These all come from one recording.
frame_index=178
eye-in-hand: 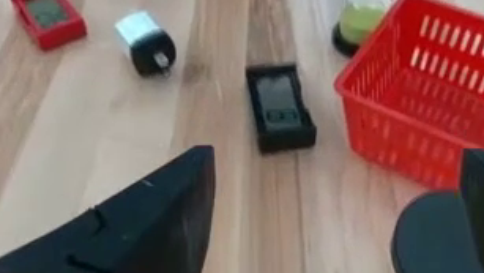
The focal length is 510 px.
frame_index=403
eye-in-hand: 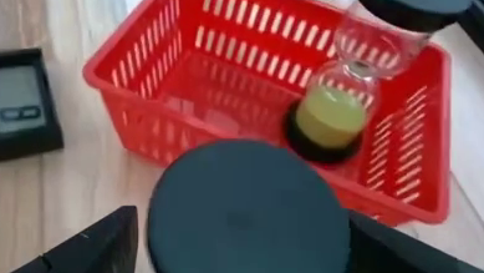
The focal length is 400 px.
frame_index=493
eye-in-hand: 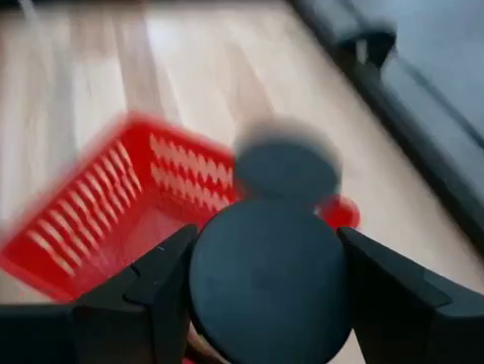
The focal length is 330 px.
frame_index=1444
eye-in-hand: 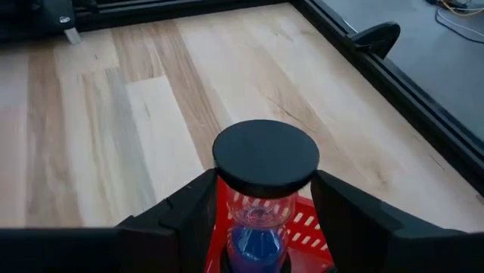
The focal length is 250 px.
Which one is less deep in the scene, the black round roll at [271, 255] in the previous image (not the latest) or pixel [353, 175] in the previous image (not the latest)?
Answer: The black round roll at [271, 255] in the previous image (not the latest)
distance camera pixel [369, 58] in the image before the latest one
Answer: Roughly 36.7cm
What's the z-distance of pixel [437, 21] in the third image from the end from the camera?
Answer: Roughly 15.8cm
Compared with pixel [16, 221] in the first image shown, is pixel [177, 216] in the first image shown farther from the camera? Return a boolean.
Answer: False
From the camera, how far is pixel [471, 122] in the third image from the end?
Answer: Roughly 28.6cm
